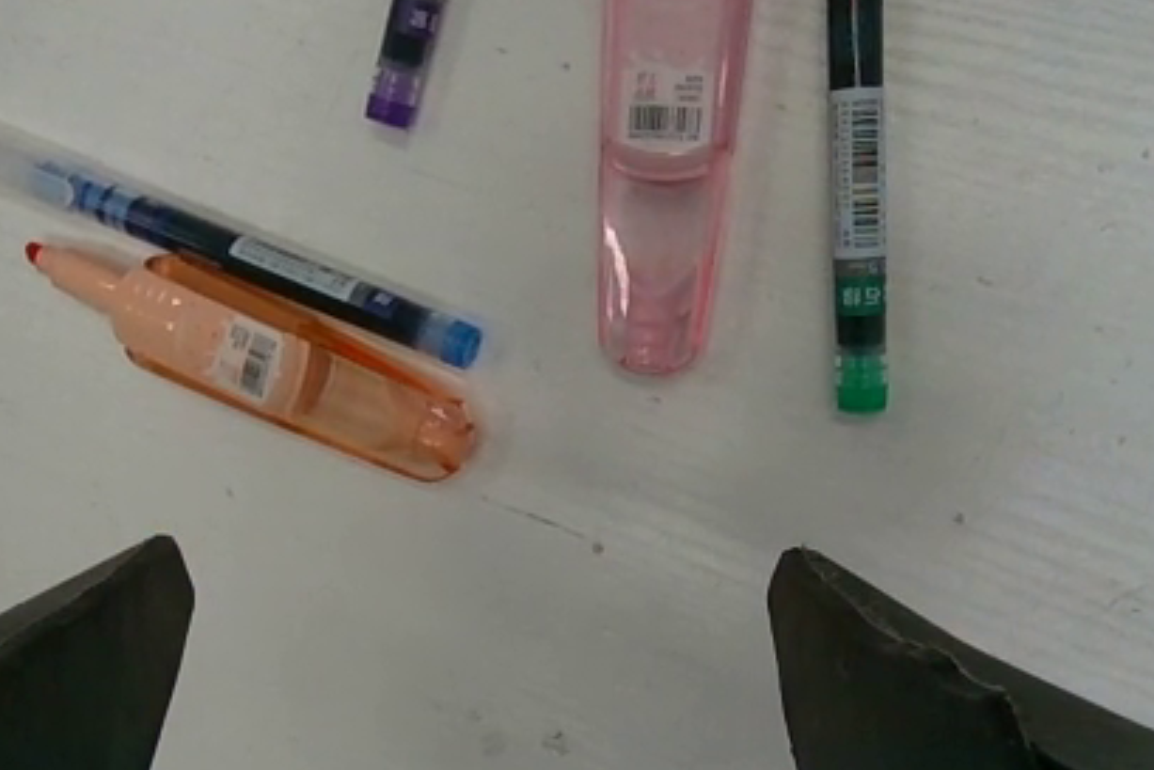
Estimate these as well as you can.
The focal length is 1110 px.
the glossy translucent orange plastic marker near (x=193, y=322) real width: 0.025 metres
